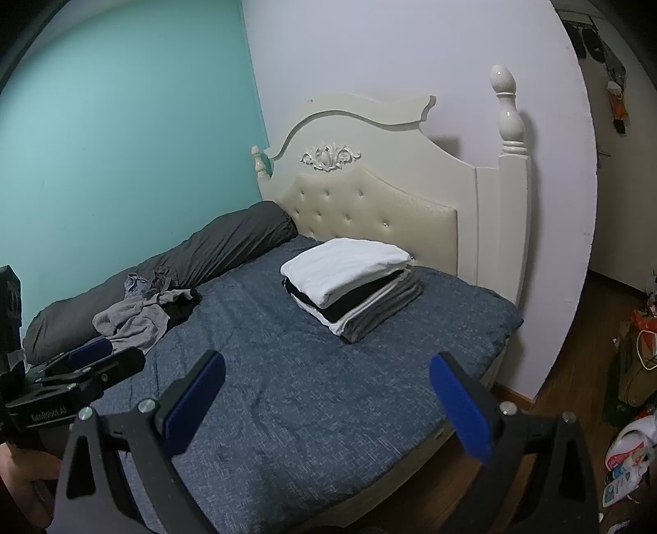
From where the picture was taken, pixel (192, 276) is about 43 inches away.
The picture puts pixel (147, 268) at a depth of 42 inches.
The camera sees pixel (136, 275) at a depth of 39 inches.
